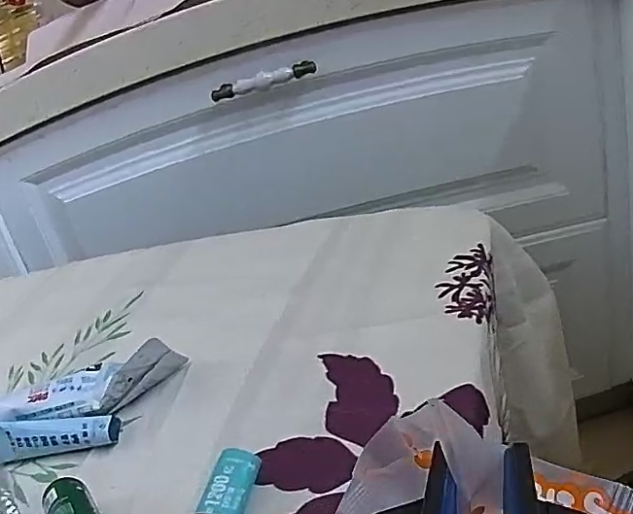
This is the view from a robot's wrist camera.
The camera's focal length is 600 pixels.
Of the surface at (242, 495) and the surface at (331, 198), the shallower in depth is the surface at (242, 495).
The depth of the surface at (598, 361) is 84.7 cm.
The surface at (188, 308) lies at roughly 37.9 cm from the camera.
Looking through the camera, the surface at (451, 125) is about 67.8 cm away.
